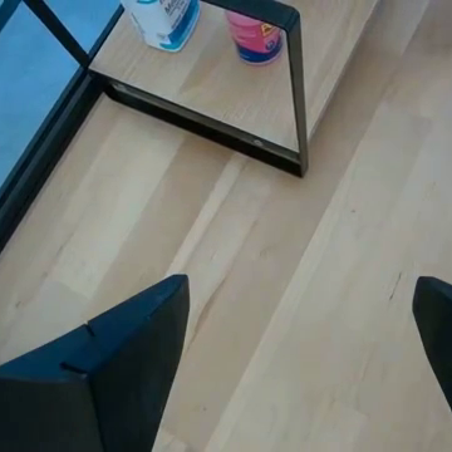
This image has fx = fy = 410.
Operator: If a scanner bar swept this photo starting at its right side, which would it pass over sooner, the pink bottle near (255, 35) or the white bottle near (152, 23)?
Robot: The pink bottle.
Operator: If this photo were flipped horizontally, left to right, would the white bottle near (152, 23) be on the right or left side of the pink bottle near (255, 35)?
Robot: Right.
